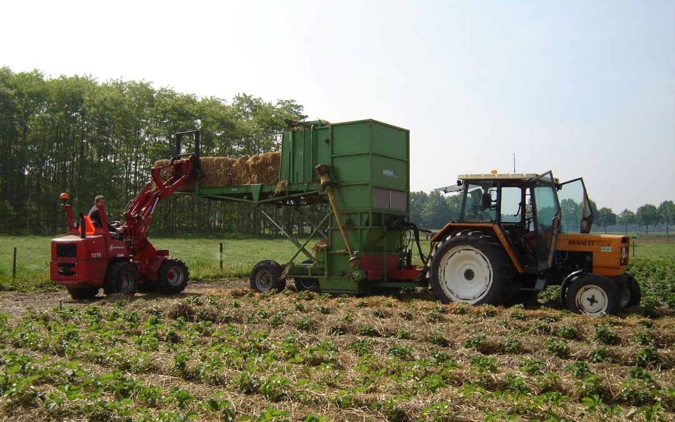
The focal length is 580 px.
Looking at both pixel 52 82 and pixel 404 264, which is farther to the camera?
pixel 52 82

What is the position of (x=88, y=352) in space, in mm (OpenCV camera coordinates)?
(-2917, 1662, 6816)

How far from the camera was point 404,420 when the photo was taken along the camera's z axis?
4652mm

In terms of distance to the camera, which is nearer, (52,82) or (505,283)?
(505,283)

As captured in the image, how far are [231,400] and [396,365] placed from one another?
1.83 meters

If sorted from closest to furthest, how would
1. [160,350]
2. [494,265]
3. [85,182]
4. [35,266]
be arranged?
[160,350]
[494,265]
[35,266]
[85,182]

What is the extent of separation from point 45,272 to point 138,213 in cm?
463

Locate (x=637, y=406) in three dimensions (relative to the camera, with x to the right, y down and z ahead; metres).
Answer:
(2.57, 1.68, 5.00)

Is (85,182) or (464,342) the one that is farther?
(85,182)

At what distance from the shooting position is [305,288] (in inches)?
556

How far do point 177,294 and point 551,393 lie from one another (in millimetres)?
10934

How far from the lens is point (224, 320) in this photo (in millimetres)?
9211

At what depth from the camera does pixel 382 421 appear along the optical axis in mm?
4582

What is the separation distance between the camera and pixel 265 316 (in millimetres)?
9438

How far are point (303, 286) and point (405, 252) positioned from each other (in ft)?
8.66

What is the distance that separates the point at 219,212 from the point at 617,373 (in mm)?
51049

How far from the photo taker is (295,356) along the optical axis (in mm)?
6410

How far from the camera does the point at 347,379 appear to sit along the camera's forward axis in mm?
5754

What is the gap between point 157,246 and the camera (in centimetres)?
3481

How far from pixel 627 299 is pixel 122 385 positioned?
9.06 metres

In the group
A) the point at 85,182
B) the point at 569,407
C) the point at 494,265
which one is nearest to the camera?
the point at 569,407

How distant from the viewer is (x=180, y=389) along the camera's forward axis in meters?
5.44

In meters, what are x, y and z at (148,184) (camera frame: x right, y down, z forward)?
(-4.65, -0.65, 14.33)
